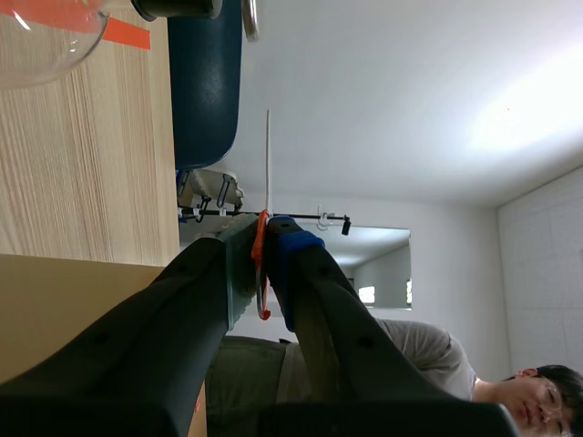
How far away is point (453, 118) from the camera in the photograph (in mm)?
1541

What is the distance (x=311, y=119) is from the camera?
1628 mm

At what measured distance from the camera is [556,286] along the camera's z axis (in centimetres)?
198.3

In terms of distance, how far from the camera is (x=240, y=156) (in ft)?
6.62

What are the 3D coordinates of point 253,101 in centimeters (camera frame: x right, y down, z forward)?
(-18.3, -48.6, 150.4)

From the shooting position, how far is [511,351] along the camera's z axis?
231.3 centimetres

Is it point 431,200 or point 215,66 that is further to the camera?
point 431,200

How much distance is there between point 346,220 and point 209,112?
138.3 centimetres

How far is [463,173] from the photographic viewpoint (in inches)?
80.99

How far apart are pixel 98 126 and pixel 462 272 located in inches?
101.38

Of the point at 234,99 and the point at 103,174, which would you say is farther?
the point at 234,99

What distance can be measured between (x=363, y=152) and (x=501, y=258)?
1376 millimetres

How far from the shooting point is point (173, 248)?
0.53 metres

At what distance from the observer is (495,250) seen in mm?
2497

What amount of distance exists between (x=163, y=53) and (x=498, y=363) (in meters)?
2.67

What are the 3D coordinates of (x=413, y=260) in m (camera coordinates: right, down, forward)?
(0.813, 0.311, 2.498)

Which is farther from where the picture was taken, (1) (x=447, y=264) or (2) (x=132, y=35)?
(1) (x=447, y=264)

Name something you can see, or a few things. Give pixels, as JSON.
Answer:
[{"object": "disc", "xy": [266, 159]}, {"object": "person", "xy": [428, 373]}]
